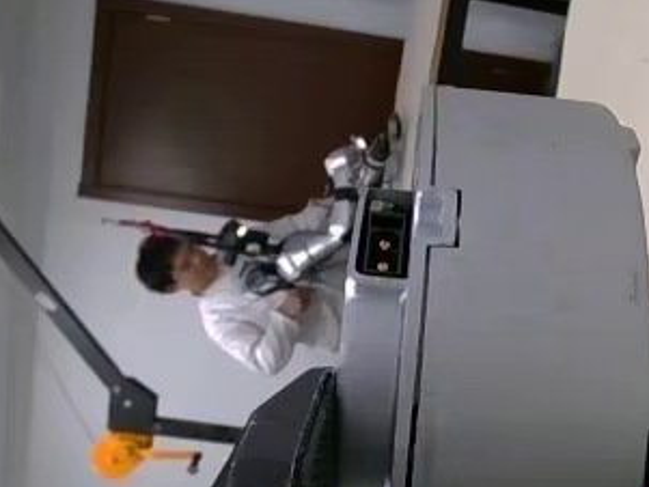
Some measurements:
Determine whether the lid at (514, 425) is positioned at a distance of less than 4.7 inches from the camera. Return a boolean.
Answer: True
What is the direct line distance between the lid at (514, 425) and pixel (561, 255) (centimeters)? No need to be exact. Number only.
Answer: 2
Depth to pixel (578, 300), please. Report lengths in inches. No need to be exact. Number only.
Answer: 3
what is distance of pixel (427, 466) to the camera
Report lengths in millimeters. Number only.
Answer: 84
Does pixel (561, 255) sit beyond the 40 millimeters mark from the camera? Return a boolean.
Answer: True
